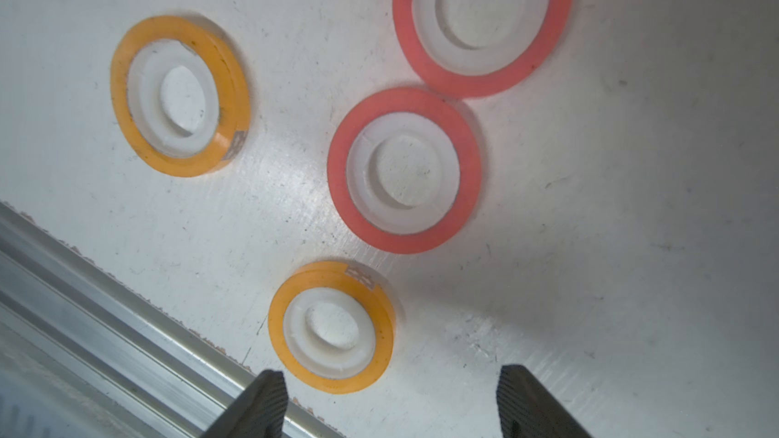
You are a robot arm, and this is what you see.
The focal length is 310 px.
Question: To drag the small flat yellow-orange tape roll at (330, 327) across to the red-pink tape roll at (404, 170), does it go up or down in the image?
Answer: up

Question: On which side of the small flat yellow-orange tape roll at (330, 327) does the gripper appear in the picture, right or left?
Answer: right

